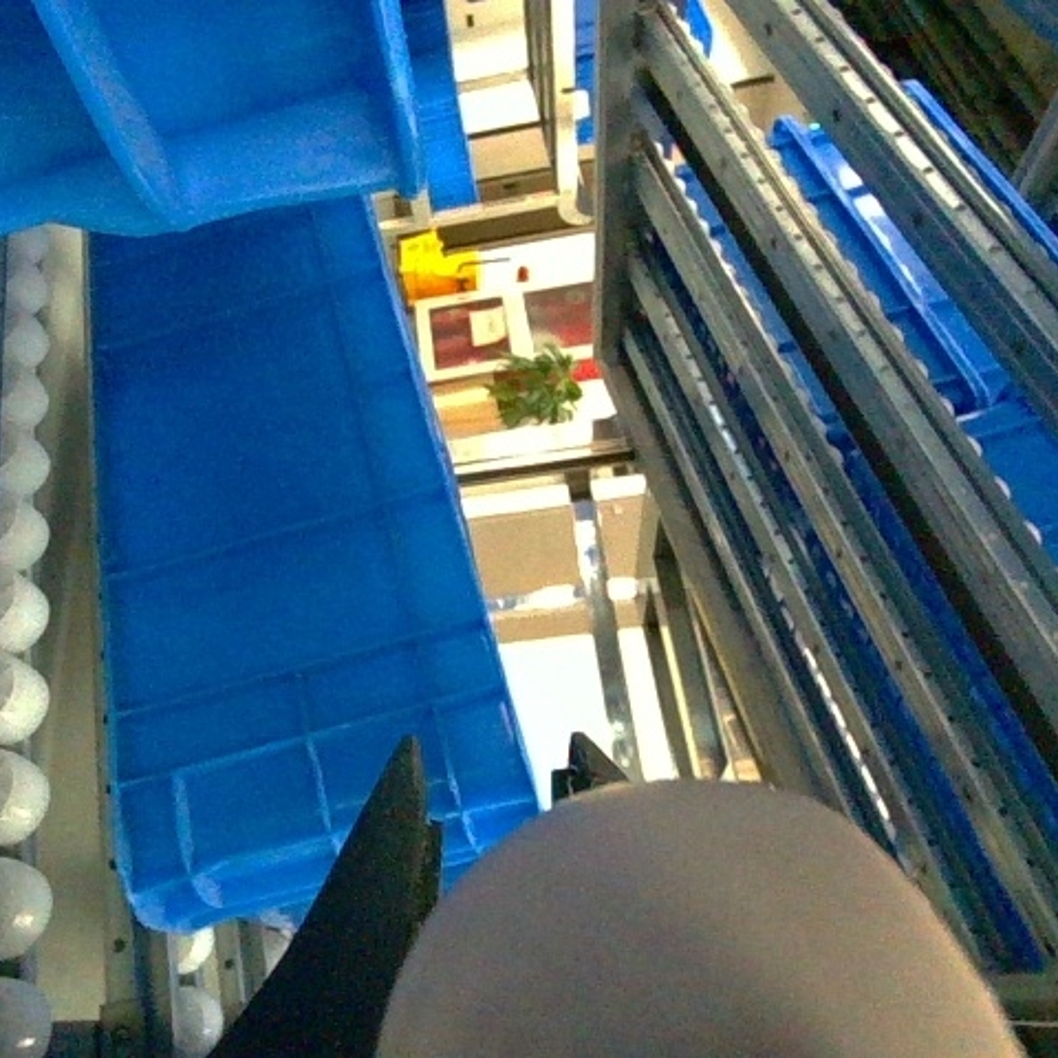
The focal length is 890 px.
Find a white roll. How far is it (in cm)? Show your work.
Location: (18, 787)
Opposite edges: (17, 844), (20, 758)
Span in pixels = sqrt((20 - 17)^2 + (844 - 758)^2) = 86 px
Actual span ≈ 3.1 cm
Distance from the camera = focal length * actual span / span in pixels = 890 * 3.1 / 86 = 32.1 cm
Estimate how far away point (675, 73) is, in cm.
86.8
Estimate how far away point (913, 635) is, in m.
0.737
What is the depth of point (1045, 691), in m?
0.555
